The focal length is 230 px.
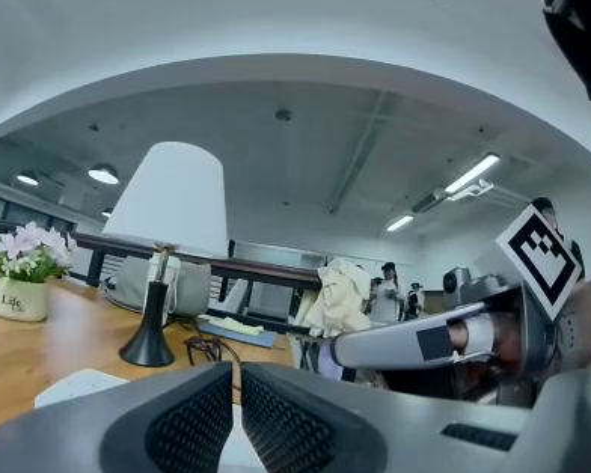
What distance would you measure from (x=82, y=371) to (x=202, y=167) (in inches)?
12.66

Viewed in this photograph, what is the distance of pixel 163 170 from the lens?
0.290m

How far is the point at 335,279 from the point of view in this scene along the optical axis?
0.799 metres

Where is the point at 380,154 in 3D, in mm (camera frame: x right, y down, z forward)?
(1341, -1267, 3462)

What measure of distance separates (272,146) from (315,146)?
0.675 metres

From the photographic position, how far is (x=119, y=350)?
27.8cm

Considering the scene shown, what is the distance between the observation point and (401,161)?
3.557 meters

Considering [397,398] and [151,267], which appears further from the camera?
[151,267]

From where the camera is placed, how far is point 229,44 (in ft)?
3.806

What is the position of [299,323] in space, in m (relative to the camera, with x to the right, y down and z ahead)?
(0.021, 0.332, 0.845)

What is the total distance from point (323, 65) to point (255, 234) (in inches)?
176.23

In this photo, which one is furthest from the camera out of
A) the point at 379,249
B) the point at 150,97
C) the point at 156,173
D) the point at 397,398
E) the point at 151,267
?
the point at 379,249

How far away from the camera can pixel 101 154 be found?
11.538ft

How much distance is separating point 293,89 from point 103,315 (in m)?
2.844

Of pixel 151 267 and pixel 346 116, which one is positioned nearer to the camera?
pixel 151 267

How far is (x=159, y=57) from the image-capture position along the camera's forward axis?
3.800 ft

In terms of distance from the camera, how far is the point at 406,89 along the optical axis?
4.013ft

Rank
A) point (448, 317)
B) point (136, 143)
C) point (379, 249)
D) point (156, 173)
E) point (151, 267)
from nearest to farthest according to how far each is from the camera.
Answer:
point (448, 317) < point (156, 173) < point (151, 267) < point (136, 143) < point (379, 249)

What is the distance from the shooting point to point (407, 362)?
119 mm

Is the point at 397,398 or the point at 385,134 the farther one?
the point at 385,134

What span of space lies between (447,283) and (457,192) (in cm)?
454.0

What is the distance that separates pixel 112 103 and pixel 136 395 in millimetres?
4058

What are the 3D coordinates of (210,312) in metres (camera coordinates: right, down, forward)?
(-0.333, 0.306, 0.829)
